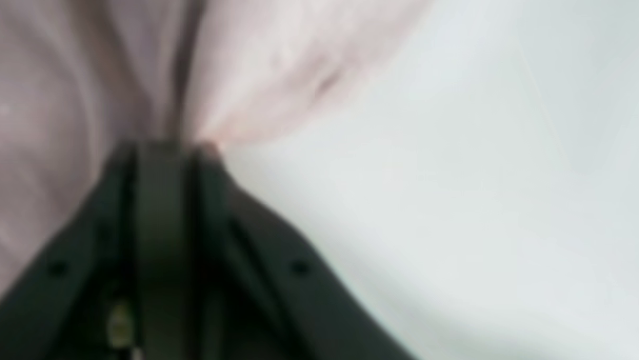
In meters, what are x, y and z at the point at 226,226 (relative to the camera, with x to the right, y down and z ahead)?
(-0.015, 0.008, 0.092)

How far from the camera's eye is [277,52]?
0.125 meters

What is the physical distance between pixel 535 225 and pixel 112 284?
0.302 feet

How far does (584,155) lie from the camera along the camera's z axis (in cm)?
13.5

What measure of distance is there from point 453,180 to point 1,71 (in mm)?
119

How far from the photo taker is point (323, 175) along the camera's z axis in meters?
0.137

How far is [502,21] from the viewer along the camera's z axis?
137 millimetres

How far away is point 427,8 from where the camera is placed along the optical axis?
13.2cm

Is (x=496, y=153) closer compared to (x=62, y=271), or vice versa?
(x=62, y=271)

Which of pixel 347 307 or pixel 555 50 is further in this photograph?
pixel 555 50

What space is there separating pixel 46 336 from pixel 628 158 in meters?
0.118

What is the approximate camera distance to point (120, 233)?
0.090 m

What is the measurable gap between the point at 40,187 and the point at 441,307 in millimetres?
106

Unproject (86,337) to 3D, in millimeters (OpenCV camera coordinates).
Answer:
(-33, 23, 77)

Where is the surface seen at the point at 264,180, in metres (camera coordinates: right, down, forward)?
(-0.013, 0.000, 0.135)

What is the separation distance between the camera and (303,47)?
126 mm

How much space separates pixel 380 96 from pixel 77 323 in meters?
0.087

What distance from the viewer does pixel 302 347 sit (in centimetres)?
7.1

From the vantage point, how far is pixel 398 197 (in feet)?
0.461

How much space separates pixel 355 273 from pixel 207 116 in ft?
0.169

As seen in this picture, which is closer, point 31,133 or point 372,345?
point 372,345
